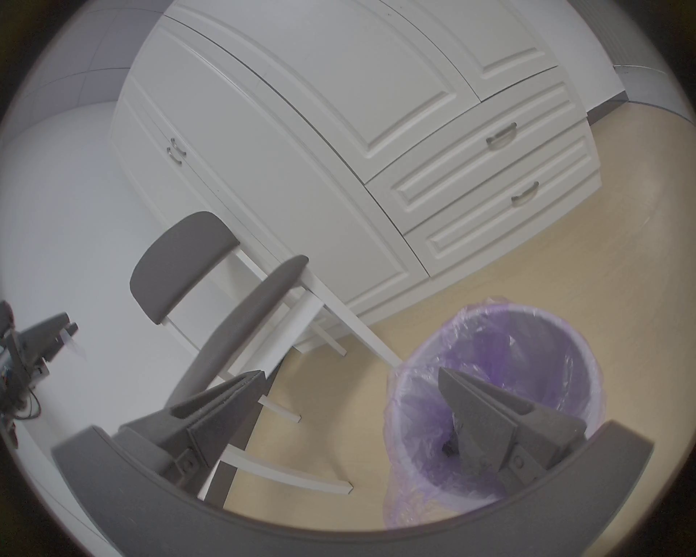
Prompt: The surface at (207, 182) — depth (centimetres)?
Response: roughly 52.8 cm

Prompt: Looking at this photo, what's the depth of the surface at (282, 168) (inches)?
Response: roughly 19.1 in

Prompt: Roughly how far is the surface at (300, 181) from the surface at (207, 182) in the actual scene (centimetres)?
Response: roughly 37.2 cm

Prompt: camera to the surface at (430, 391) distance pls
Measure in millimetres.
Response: roughly 219 mm

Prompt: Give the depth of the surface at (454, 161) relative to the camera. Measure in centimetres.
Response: roughly 40.2 cm

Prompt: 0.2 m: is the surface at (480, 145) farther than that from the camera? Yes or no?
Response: yes

